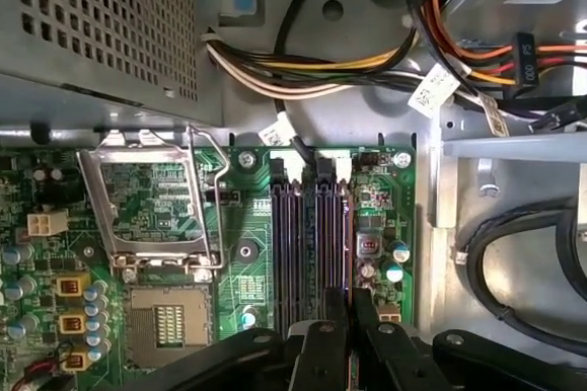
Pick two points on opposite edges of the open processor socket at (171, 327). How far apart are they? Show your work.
Real span ≈ 4.1 cm
Edges: (126, 327), (210, 327)
Span in the image = 210 − 126 = 84 px
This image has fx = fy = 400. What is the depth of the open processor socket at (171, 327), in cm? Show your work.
Depth = focal length × real span ÷ span in the image = 400 × 4.1 ÷ 84 = 19.5 cm
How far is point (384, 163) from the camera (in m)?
0.188
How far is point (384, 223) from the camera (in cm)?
19.0
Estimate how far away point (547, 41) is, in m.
0.172
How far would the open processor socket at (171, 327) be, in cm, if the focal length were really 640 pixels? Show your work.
Depth = focal length × real span ÷ span in the image = 640 × 4.1 ÷ 84 = 31.2 cm
